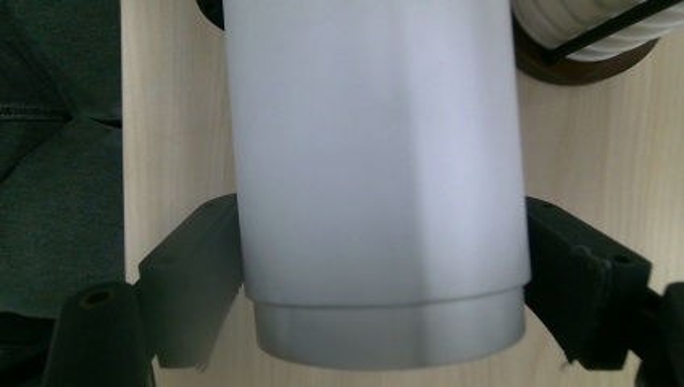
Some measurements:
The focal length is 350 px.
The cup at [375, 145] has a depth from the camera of six centimetres.
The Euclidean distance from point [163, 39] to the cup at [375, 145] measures nineteen centimetres.
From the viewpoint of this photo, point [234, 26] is seven centimetres away.
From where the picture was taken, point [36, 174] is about twenty-seven centimetres away.
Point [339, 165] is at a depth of six centimetres.
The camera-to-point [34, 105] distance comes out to twenty-seven centimetres.
